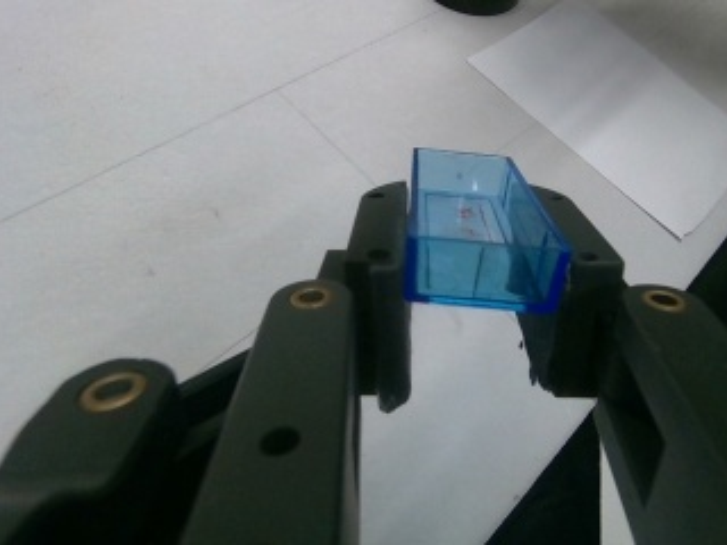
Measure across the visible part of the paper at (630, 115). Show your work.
Actual size ≈ 14.5 cm
Edge pixels: (524, 28), (722, 191)
Apparent size = √((722 - 524)² + (191 - 28)²) = 256 px
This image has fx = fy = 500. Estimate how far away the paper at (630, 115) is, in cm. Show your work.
Depth = focal length · actual size / apparent size = 500 · 14.5 / 256 = 28.3 cm
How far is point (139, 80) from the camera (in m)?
0.22
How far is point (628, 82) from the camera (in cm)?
28.5
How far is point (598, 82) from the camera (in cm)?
28.0
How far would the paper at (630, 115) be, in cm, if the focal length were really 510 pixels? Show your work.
Depth = focal length · actual size / apparent size = 510 · 14.5 / 256 = 28.9 cm
